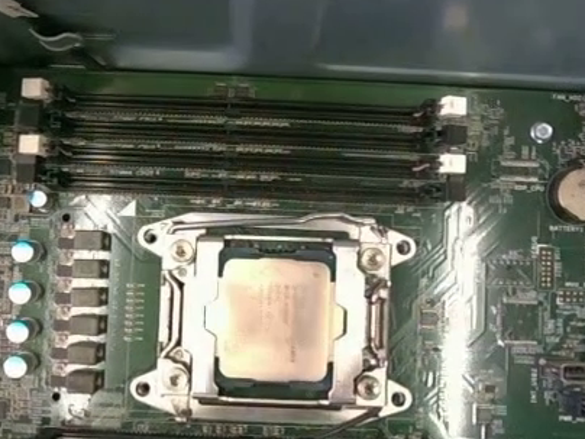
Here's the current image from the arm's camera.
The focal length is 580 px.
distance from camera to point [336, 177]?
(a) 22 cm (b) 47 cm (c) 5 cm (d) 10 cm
a

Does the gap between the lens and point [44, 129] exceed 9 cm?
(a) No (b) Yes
b

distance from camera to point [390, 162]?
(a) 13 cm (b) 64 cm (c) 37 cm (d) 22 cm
d

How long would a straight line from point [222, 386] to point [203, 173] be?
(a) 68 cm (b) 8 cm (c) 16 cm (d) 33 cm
b

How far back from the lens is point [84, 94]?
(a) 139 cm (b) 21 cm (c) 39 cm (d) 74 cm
b

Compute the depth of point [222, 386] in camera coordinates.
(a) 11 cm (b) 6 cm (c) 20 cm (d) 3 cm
c

